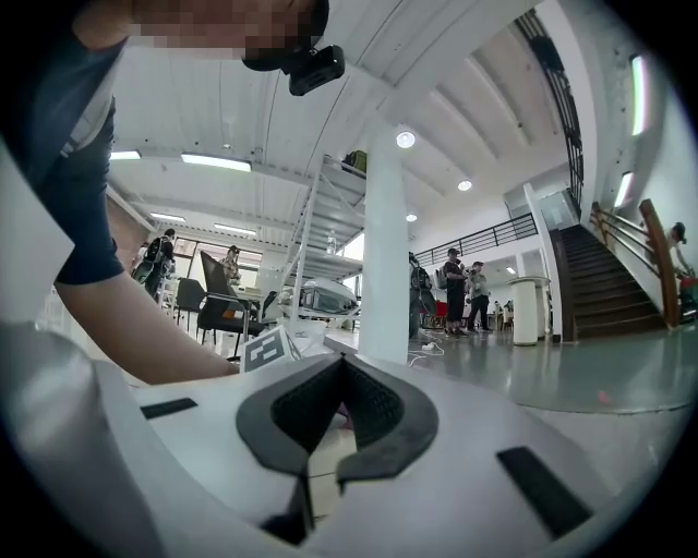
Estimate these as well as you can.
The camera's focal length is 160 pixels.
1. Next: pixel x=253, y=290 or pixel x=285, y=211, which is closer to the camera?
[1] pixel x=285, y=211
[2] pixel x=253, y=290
2
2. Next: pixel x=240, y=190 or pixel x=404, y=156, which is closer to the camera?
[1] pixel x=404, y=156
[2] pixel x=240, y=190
2
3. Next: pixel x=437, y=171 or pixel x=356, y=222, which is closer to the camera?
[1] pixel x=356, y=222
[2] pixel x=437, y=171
1
